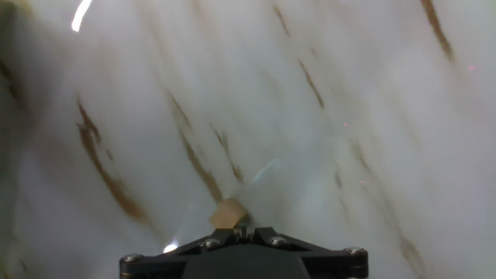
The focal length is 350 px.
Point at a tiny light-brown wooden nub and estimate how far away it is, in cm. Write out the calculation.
Pixel: (231, 213)
Opposite edges: (212, 224), (241, 205)
Span in the image = sqrt((241 - 212)**2 + (224 - 205)**2) = 35 px
Real span ~ 2.8 cm
Depth = focal length * real span / span in the image = 350 * 2.8 / 35 = 28.0 cm
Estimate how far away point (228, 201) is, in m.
0.277
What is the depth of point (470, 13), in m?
0.243
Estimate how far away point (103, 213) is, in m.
0.295
